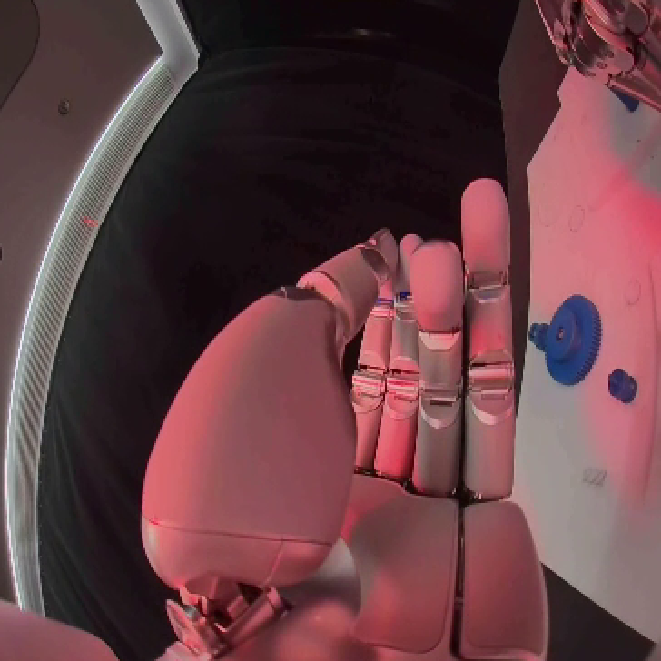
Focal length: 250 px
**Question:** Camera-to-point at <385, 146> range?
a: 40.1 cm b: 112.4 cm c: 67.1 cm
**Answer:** c

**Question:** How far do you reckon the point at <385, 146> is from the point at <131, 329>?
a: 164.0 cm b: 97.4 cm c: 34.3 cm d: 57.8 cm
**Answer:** b

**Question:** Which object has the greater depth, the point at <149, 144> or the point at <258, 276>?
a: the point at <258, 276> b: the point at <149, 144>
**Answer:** b

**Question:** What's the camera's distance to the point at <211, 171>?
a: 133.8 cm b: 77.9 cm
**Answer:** b

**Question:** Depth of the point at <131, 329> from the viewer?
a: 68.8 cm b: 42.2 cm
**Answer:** a

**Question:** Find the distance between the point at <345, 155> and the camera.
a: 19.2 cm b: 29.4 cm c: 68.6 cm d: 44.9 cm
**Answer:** c

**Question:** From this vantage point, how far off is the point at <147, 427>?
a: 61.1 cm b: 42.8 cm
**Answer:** a

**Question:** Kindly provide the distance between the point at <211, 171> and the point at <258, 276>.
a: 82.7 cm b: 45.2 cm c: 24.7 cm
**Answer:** b

